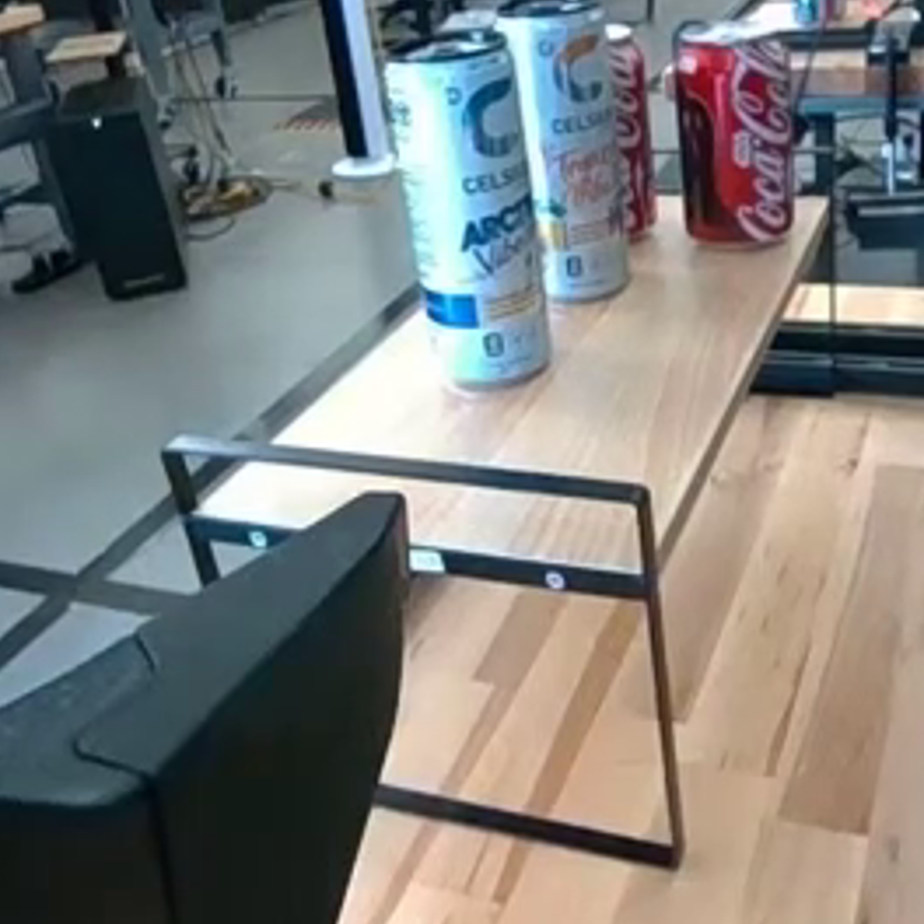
Prompt: Suppose the arm on whichever side of the frame is closer handles the red aluminium cola can at pixel 736,103. Is that the right-side arm?
Response: Yes.

Prompt: If a scanner moves across this frame left to right, which of the slim can at pixel 449,78 or the red aluminium cola can at pixel 736,103 gets scanned earlier?
Response: The slim can.

